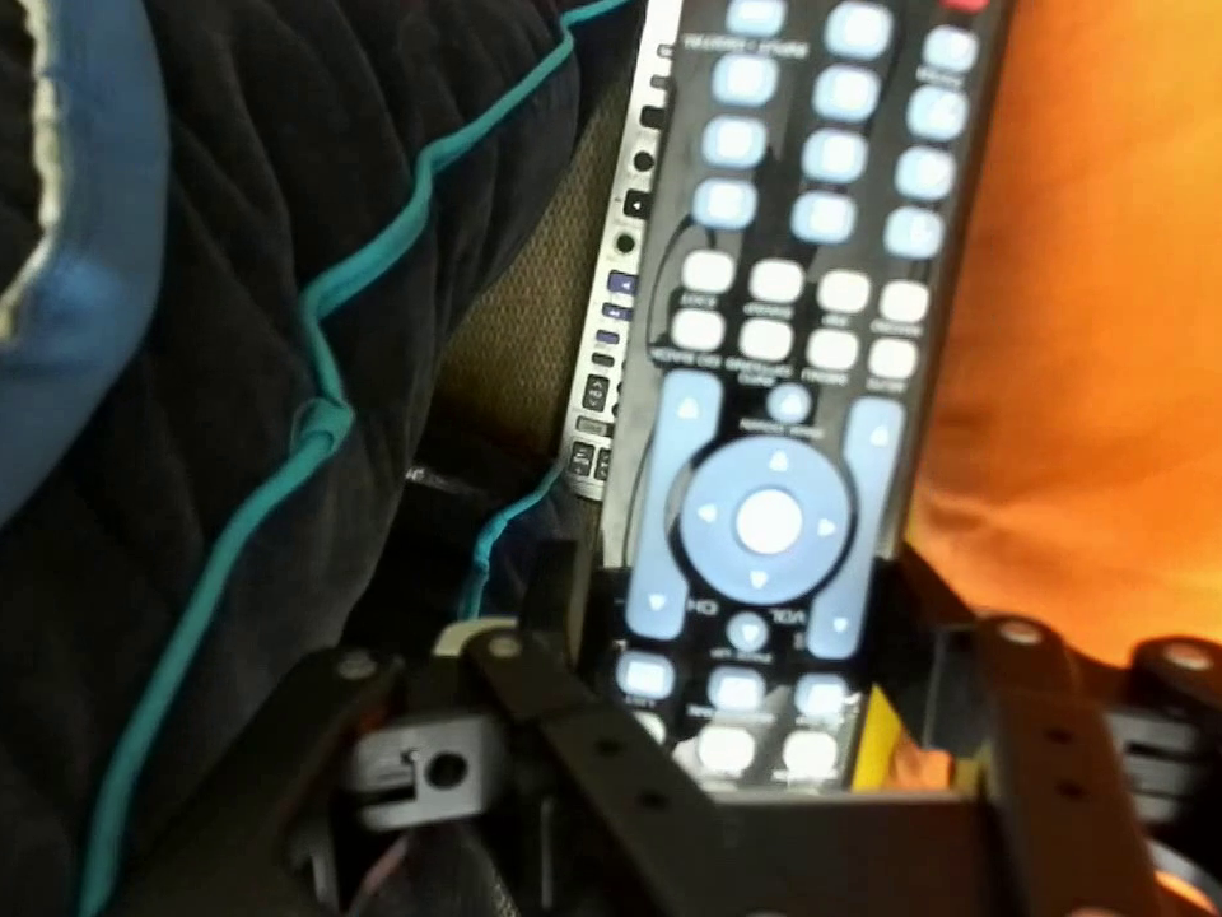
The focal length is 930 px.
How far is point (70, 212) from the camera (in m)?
0.12
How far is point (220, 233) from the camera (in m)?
0.15
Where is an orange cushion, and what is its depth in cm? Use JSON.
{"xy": [1138, 488], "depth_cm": 14.9}
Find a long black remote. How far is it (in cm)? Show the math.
Position in the image: (828, 93)
Opposite edges: (629, 347), (926, 408)
Span in the image = √((926 - 629)² + (408 - 347)²) = 303 px
Physical span ≈ 4.8 cm
Depth = focal length × physical span / span in the image = 930 × 4.8 / 303 = 14.7 cm
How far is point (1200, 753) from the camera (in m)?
0.11
